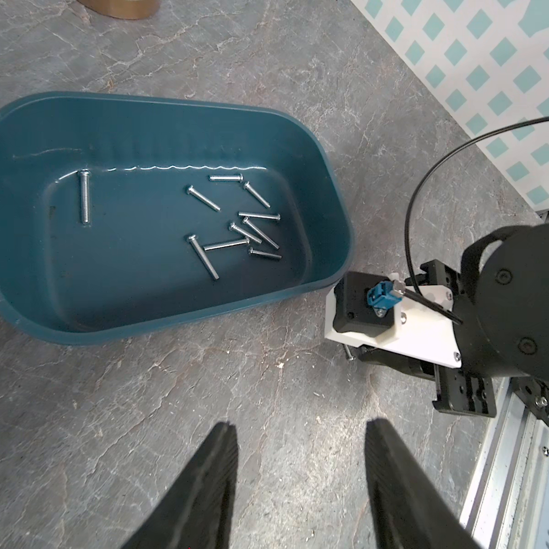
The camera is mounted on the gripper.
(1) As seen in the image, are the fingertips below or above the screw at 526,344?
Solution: below
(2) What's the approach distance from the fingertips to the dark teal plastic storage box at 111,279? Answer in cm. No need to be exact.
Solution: 14
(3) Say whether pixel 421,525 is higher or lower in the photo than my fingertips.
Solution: lower
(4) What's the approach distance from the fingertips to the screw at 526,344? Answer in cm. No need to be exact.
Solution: 5
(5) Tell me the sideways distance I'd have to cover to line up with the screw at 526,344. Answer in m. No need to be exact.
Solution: 0.10 to the right
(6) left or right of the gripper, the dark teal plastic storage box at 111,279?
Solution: left
